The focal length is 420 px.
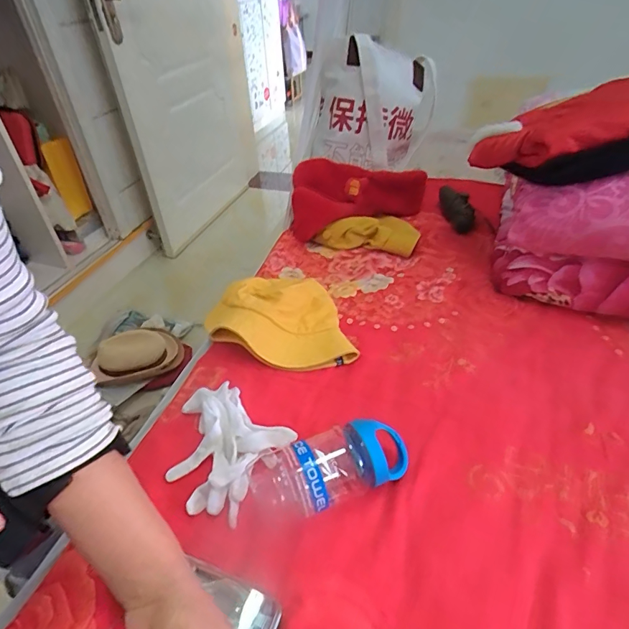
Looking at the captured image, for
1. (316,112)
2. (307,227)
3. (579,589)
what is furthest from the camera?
(316,112)

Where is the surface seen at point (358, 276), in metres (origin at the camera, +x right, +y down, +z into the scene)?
(0.078, -0.067, 0.748)

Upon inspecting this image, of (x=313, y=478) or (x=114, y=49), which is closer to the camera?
(x=313, y=478)

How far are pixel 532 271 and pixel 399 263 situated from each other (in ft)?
0.71

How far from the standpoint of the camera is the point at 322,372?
23.39 inches

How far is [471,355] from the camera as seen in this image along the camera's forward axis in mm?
597

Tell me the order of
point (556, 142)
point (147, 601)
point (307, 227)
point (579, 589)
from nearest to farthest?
point (147, 601) → point (579, 589) → point (556, 142) → point (307, 227)

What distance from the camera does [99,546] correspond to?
298 millimetres

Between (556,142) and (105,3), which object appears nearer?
(556,142)

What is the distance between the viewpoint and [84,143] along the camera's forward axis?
146.5cm

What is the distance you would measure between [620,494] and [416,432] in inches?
8.68

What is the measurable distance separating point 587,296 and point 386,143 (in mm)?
474

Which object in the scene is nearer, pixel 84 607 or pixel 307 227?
pixel 84 607

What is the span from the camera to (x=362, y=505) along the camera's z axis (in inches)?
17.83

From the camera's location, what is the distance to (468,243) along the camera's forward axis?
0.79 metres

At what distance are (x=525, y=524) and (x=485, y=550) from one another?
5.4 cm

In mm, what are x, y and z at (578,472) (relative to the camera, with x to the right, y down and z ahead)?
(297, 178, 477)

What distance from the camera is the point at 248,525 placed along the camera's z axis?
0.45 m

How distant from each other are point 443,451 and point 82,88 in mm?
1557

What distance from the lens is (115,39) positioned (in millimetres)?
1335

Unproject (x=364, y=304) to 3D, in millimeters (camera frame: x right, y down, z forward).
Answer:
(81, -17, 691)

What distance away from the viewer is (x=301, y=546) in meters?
0.43

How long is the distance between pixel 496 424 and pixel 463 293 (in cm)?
24.9
